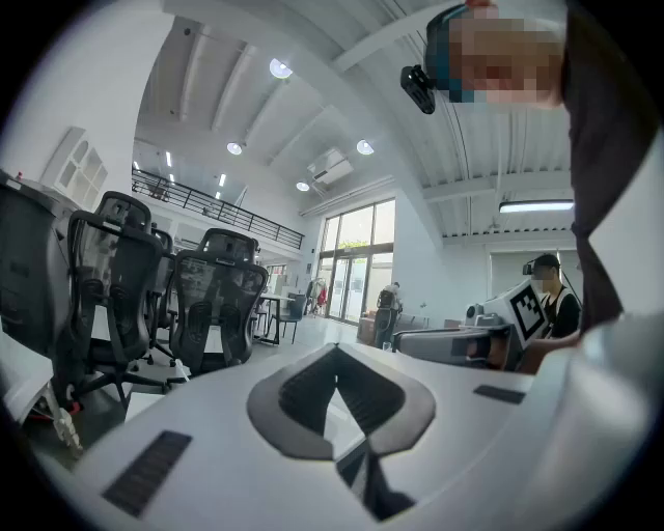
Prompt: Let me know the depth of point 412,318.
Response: Close to 9.9 feet.

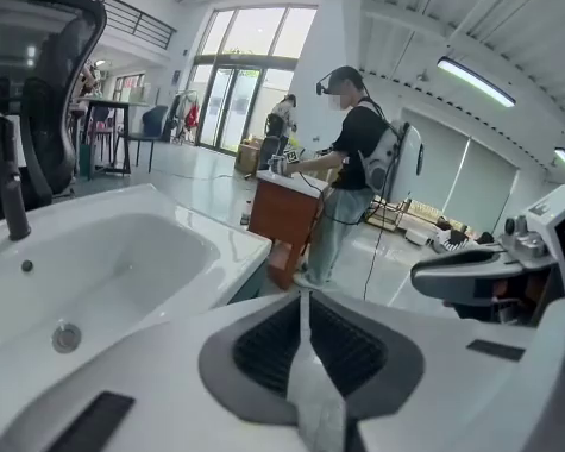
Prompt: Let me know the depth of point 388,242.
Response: Close to 9.6 feet.

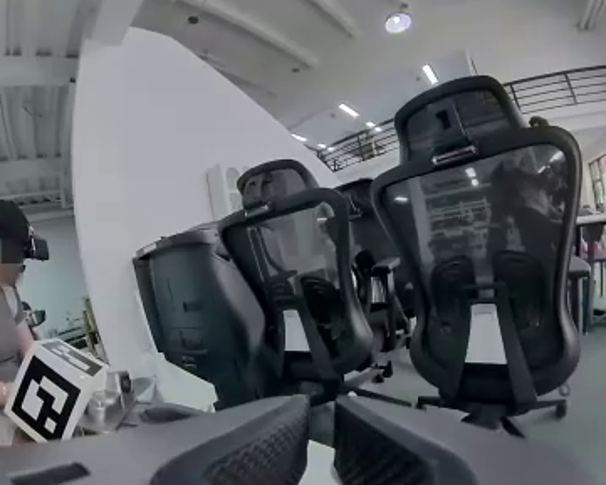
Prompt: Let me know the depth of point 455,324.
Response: Close to 2.0 feet.

